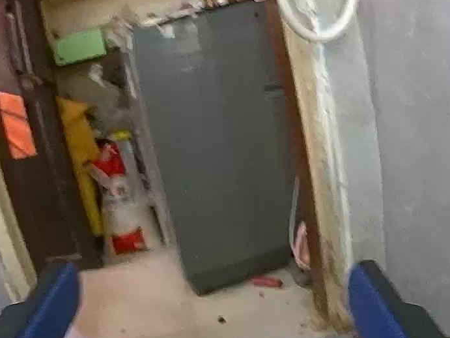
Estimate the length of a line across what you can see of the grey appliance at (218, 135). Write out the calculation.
Real size ~ 85.0 cm
Edge pixels: (186, 13), (255, 277)
Size in the image = sqrt((255 - 186)**2 + (277 - 13)**2) = 273 px
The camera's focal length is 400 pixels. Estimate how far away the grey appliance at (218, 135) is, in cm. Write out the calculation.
Depth = focal length * real size / size in the image = 400 * 85.0 / 273 = 124.5 cm
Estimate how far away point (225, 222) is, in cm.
121.6
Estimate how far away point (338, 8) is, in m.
0.76
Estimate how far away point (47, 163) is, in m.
1.51
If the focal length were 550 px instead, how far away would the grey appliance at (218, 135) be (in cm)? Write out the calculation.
Depth = focal length * real size / size in the image = 550 * 85.0 / 273 = 171.2 cm
